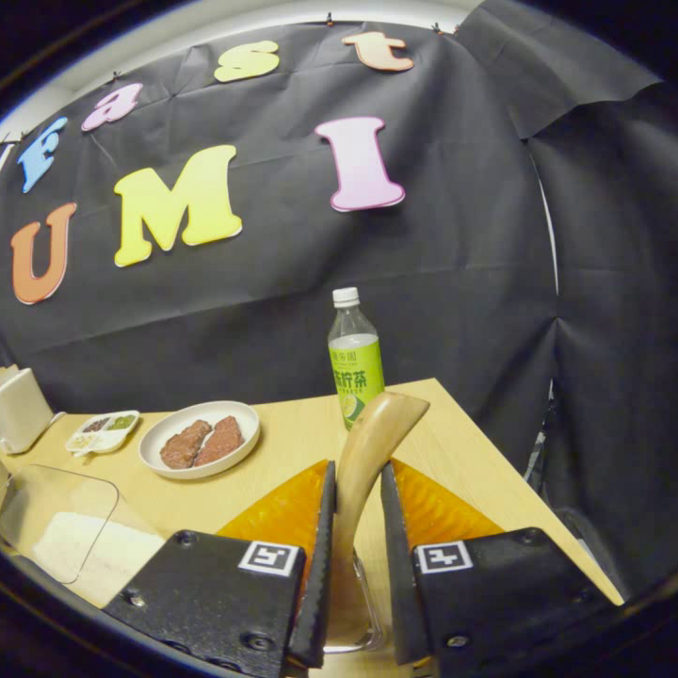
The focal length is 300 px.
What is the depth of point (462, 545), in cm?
6.2
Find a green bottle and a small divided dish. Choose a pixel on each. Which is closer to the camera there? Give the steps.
Green bottle: pixel (355, 356), depth ≈ 35.4 cm
Small divided dish: pixel (112, 422), depth ≈ 44.9 cm
Depths: 35.4 < 44.9
Closer to the camera: green bottle
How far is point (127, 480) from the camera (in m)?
0.297
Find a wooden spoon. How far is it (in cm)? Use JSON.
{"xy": [393, 412], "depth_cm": 12.9}
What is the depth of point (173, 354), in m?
0.651
